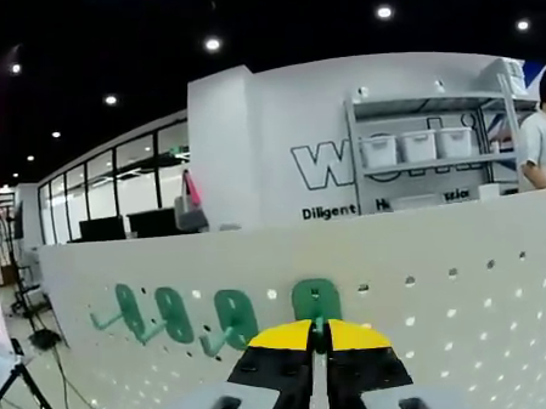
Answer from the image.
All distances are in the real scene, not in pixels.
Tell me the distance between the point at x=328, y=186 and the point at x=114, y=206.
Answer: Around 12.2 feet.
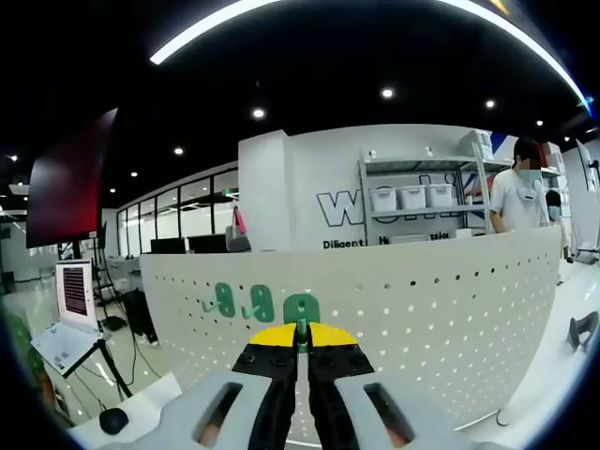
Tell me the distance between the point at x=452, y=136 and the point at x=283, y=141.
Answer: Around 8.4 feet.
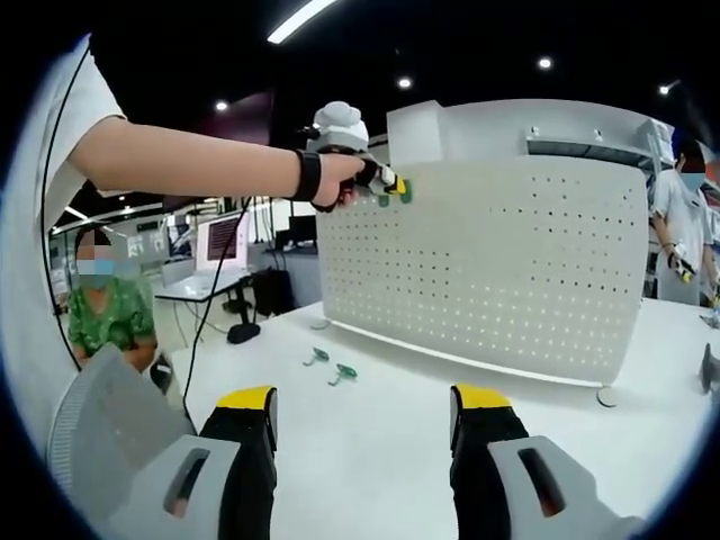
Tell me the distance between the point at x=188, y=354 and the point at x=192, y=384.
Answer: Around 0.5 feet.
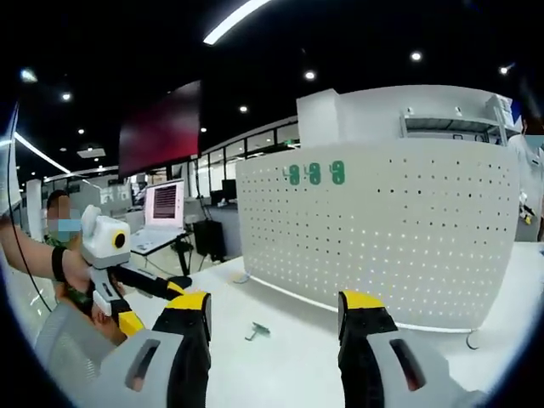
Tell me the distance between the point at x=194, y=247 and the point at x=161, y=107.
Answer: Around 9.6 feet.
